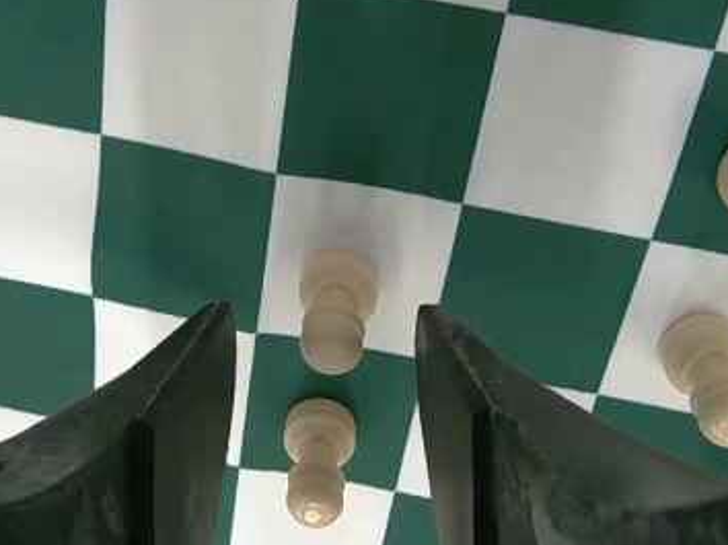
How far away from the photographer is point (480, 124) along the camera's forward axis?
0.15 m

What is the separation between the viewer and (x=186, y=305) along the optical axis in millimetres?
174

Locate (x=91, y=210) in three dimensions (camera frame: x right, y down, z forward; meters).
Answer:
(-0.057, -0.013, 0.167)

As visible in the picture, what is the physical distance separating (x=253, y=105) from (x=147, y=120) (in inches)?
0.87

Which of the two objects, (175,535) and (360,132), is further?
(360,132)

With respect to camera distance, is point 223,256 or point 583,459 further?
point 223,256

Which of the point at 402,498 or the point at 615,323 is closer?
the point at 615,323

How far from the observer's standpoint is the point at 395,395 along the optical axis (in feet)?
0.59

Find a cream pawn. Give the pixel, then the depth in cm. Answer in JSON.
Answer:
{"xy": [338, 309], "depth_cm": 15.0}

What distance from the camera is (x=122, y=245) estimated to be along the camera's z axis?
0.17 meters

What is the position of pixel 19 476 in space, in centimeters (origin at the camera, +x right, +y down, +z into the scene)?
(-3.2, 1.9, 7.3)

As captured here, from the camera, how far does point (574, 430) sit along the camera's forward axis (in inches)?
3.55

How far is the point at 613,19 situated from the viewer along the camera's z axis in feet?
0.46

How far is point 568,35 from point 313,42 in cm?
4.6

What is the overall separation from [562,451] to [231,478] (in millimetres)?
126

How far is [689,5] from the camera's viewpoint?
0.455ft

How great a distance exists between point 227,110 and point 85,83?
0.095ft

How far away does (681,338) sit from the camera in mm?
163
